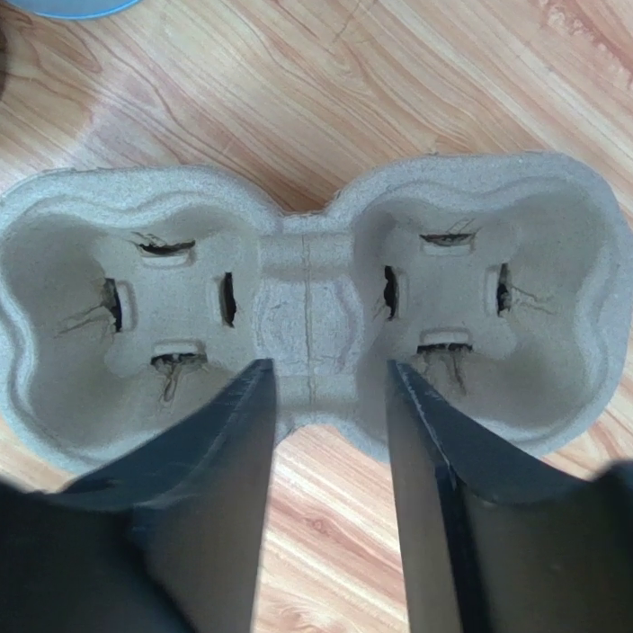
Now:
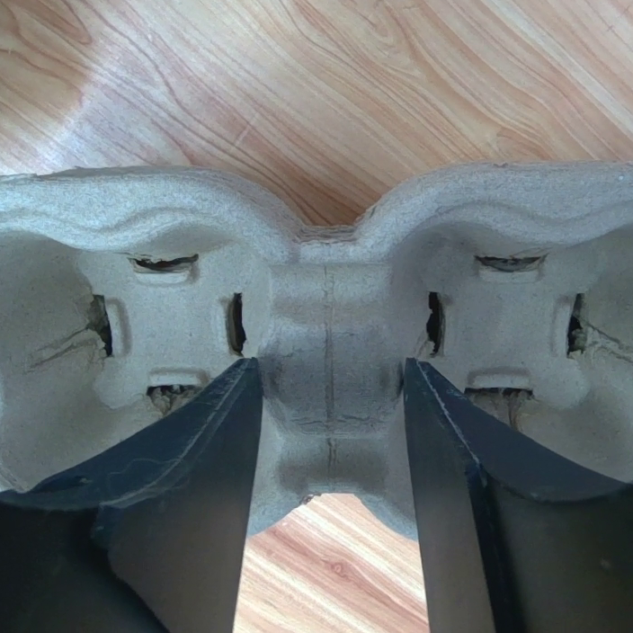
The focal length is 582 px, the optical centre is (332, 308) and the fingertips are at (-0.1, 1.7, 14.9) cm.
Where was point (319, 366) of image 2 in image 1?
[301, 315]
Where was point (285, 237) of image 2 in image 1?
[272, 212]
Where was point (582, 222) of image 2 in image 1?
[495, 195]
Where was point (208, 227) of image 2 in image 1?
[210, 207]
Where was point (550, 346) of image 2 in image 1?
[484, 307]
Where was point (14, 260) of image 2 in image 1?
[46, 244]
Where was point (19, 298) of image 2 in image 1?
[48, 275]
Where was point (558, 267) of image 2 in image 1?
[486, 242]
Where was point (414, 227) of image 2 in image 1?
[371, 201]
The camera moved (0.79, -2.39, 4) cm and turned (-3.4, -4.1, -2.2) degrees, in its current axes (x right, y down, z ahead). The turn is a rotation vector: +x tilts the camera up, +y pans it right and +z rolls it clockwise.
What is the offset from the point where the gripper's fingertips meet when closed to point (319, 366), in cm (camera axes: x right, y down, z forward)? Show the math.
In image 1: (301, 315)
Lens distortion: small
With the camera's turn undone = (301, 315) rotated by (3.4, 4.1, 2.2) degrees = (343, 280)
Shift in y = 280 - 366 = -86 px
Pixels from centre = 280 - 308 = -28 px
Depth = (focal length · move down - pixels from centre · move ahead) / shift = (582 · (-2.39) - (-28) · 4) / (-86) = (-1390.98 - (-112)) / (-86) = -1278.98 / (-86) = 14.9 cm
Right of the camera = (x - centre x) · depth / focal length = (319 - 332) · 14.9 / 582 = -0.3 cm
Down from the camera = (y - centre y) · depth / focal length = (366 - 308) · 14.9 / 582 = 1.5 cm
From the fingertips = (right, down, depth) - fingertips = (-0.3, 1.5, 14.9) - (-0.1, 1.7, 14.9) = (-0.2, -0.2, 0.0) cm
Would the fingertips close on that exact spot? yes
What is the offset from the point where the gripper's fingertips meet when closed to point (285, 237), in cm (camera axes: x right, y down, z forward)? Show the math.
In image 1: (272, 212)
Lens distortion: small
With the camera's turn undone = (272, 212) rotated by (3.4, 4.1, 2.2) degrees = (318, 175)
Shift in y = 175 - 237 = -62 px
Pixels from centre = 175 - 308 = -133 px
Depth = (focal length · move down - pixels from centre · move ahead) / shift = (582 · (-2.39) - (-133) · 4) / (-62) = (-1390.98 - (-532)) / (-62) = -858.98 / (-62) = 13.9 cm
Right of the camera = (x - centre x) · depth / focal length = (285 - 332) · 13.9 / 582 = -1.1 cm
Down from the camera = (y - centre y) · depth / focal length = (237 - 308) · 13.9 / 582 = -1.7 cm
From the fingertips = (right, down, depth) - fingertips = (-1.1, -1.7, 13.9) - (-0.1, 1.7, 14.9) = (-1.0, -3.4, -1.0) cm
Would the fingertips close on that exact spot? no
